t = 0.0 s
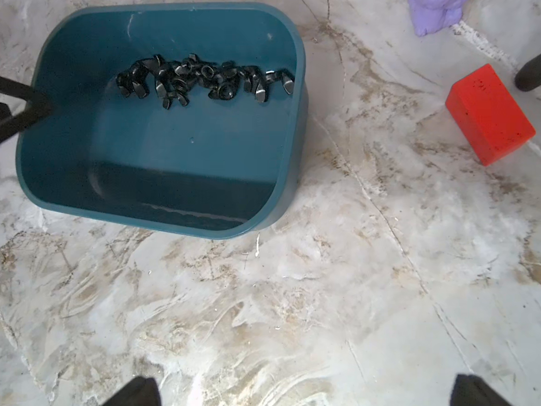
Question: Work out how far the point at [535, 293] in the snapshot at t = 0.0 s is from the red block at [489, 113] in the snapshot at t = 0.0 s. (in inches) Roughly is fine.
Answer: 5

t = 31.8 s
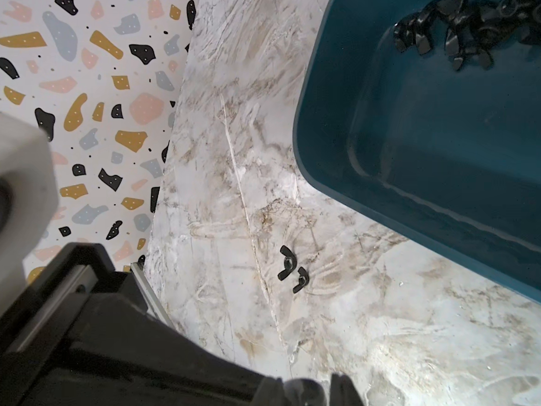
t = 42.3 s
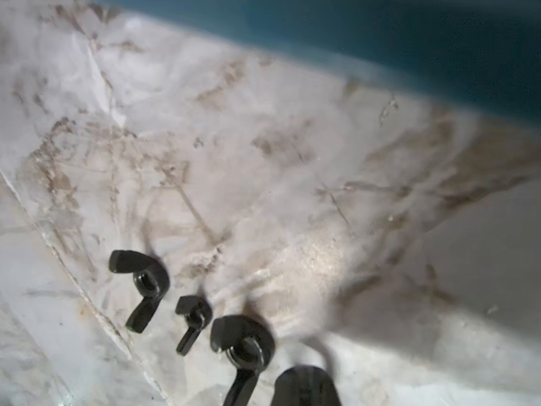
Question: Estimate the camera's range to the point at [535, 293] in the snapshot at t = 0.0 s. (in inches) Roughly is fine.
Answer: 8

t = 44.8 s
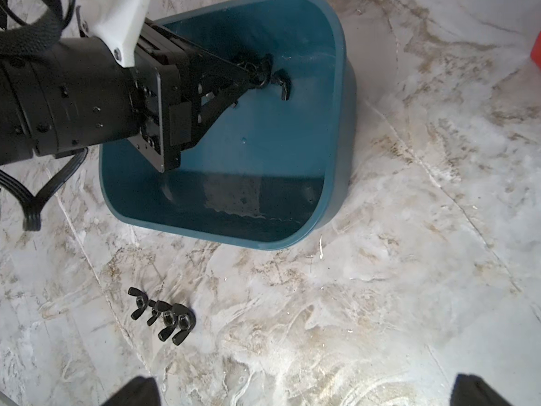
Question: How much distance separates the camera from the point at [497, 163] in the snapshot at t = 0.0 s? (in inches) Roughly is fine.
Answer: 8

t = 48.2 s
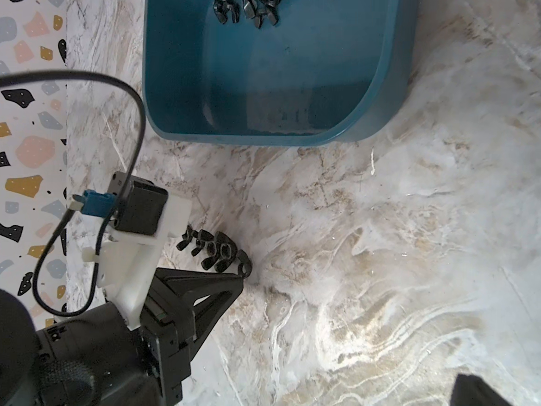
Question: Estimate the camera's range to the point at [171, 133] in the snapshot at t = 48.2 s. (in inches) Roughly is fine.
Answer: 11

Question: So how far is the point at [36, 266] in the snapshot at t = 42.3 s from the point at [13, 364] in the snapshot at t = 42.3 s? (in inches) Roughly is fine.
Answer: 4

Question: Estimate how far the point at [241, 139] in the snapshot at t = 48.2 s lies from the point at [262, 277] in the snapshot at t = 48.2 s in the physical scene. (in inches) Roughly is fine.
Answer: 5

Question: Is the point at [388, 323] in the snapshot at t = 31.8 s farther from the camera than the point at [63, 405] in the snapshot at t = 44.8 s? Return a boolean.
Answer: false

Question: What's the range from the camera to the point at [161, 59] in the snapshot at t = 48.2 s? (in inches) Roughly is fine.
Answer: 12

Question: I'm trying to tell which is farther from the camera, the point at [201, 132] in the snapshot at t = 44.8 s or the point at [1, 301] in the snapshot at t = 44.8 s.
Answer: point at [1, 301] in the snapshot at t = 44.8 s

